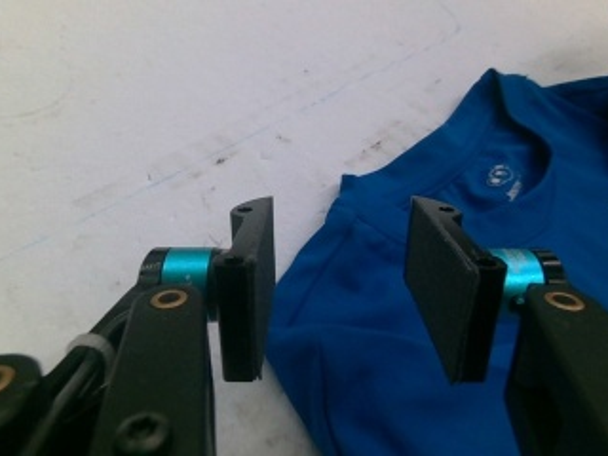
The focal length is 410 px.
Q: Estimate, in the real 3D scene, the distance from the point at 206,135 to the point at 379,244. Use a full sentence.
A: Between the point at 206,135 and the point at 379,244, the distance is 0.090 metres.
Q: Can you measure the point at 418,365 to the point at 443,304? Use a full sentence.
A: In the real scene, the point at 418,365 and the point at 443,304 are separated by 0.051 metres, point to point.
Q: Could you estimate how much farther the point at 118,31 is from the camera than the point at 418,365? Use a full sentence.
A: In this image, the point at 118,31 is behind the point at 418,365 by roughly 0.086 metres.
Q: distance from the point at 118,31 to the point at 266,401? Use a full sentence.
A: The direct distance between the point at 118,31 and the point at 266,401 works out to 0.202 metres.
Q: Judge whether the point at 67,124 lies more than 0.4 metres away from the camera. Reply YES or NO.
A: NO
